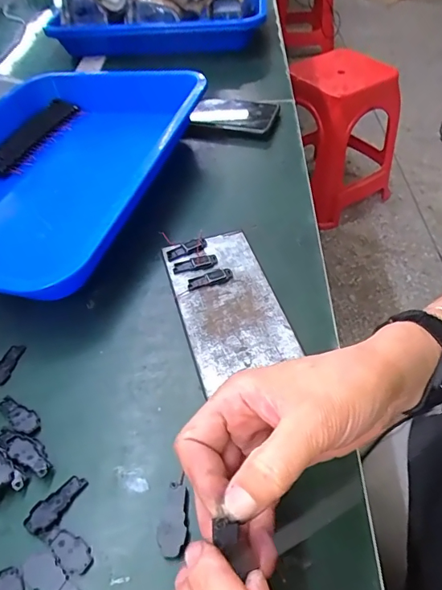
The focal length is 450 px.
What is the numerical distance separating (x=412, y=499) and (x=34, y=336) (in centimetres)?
34.0

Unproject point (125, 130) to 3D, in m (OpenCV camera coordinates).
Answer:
(-0.142, -0.245, 0.671)

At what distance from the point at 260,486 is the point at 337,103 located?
133.0 centimetres

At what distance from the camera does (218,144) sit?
539 millimetres

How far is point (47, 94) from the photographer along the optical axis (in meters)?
0.614

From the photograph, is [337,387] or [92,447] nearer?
[337,387]

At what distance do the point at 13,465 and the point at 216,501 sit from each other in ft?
0.514

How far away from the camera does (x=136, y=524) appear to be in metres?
0.270

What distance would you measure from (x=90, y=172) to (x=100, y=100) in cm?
15.2

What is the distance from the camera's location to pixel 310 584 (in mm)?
242

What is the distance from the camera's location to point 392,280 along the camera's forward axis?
1319 millimetres

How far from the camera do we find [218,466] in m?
0.218

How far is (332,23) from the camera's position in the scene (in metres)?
2.471

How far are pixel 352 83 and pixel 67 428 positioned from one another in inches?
55.45

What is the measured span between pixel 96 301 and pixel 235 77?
0.522 m

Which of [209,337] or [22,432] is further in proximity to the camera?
[209,337]

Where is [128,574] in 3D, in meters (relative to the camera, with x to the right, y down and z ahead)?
(-0.052, 0.158, 0.253)

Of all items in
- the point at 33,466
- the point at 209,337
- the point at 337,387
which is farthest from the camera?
the point at 209,337

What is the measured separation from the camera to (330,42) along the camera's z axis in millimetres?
2480

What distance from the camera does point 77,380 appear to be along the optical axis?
33.6 centimetres

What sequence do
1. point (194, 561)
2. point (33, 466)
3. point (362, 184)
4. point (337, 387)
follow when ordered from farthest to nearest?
point (362, 184)
point (33, 466)
point (337, 387)
point (194, 561)

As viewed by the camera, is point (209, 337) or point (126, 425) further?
point (209, 337)

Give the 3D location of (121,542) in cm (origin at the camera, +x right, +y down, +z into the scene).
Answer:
(-5.8, 14.5, 26.4)
